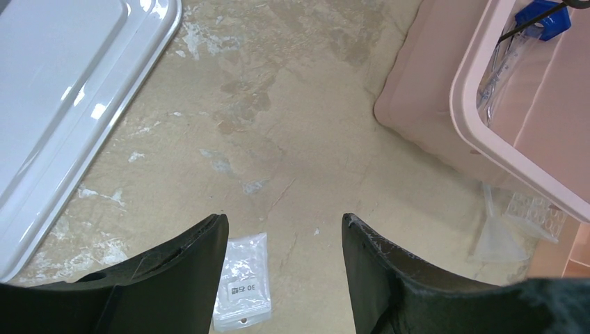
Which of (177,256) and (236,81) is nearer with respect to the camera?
(177,256)

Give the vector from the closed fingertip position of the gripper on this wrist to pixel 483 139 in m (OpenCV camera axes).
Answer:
(0.129, -0.045, 0.048)

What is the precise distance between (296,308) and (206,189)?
164mm

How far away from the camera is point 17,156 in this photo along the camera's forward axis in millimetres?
221

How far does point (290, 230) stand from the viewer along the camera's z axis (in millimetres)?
315

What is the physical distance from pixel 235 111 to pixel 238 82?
27mm

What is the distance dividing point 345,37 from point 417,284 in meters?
0.297

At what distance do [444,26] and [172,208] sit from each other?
11.20 inches

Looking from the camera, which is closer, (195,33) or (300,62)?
(195,33)

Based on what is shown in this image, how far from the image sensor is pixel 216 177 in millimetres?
283

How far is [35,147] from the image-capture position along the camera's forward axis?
0.224 meters

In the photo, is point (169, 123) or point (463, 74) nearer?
point (463, 74)

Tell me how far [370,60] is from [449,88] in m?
0.141

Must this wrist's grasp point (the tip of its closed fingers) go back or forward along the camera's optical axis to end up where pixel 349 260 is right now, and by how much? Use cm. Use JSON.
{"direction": "back", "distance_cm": 2.2}

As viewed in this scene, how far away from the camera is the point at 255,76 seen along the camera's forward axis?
0.936ft

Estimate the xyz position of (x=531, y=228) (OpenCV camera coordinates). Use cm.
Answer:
(34.1, 8.6, 43.4)

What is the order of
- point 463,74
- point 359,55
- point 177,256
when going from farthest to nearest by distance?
point 359,55 > point 463,74 > point 177,256

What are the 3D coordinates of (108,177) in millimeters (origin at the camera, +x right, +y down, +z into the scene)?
(-164, 7, 253)

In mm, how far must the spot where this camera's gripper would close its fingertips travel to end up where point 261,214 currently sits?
158

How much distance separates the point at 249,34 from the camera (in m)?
0.279

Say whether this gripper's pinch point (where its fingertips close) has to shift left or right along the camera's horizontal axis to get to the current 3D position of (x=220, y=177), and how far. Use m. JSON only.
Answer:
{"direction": "left", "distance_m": 0.067}

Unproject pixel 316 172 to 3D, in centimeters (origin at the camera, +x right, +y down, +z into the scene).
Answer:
(1.8, 0.3, 31.7)

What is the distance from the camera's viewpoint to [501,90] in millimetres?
373

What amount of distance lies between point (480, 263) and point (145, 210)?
0.430 metres

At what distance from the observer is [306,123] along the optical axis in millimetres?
308

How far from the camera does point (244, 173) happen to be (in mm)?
292

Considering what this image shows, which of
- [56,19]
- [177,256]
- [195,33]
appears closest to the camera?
[177,256]
